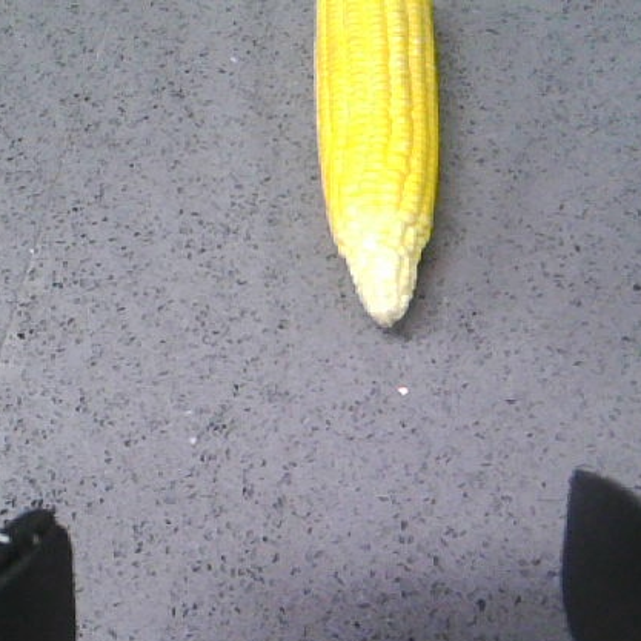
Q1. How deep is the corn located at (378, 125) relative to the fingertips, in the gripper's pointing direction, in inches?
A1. 7.6 in.

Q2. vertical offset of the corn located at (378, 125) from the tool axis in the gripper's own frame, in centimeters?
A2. Up by 5.1 cm.

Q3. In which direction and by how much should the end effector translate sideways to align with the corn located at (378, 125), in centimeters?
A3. Right by 2.1 cm.

